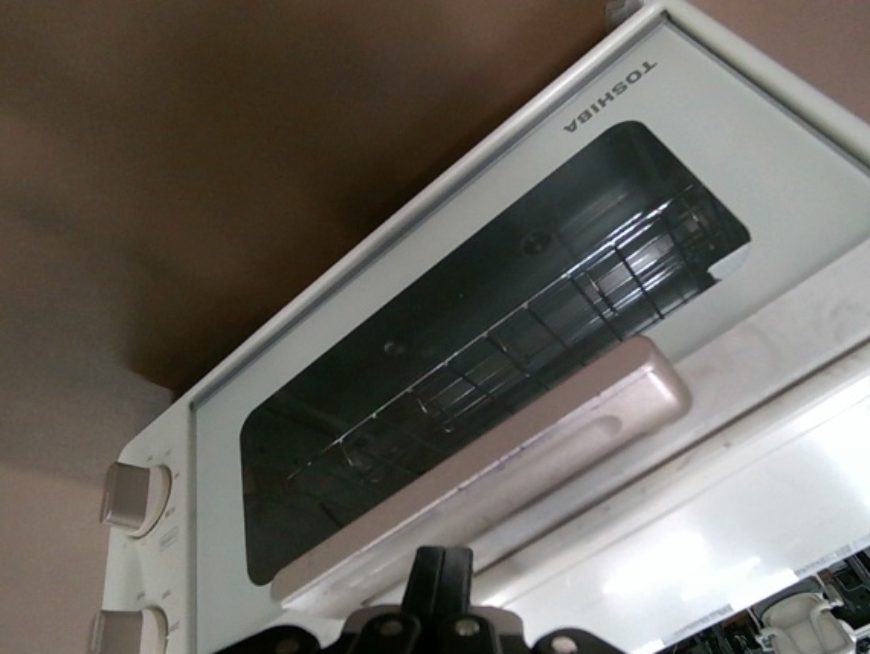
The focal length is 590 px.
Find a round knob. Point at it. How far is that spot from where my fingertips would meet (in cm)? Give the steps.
Where the fingertips would meet: at (452, 570), depth ≈ 15.5 cm
Round knob: at (135, 497), depth ≈ 28.5 cm
Ahead = object depth - fingertip depth = 28.5 - 15.5 = 13.0 cm
Right of the fingertips ≈ -16.3 cm
Down from the fingertips ≈ 1.0 cm
Straight-line distance = √(ahead² + right² + down²) = √(13.0² + (-16.3)² + 1.0²) = 20.9 cm
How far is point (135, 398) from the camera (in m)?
0.349
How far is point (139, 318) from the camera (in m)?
0.310
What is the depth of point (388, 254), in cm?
27.8
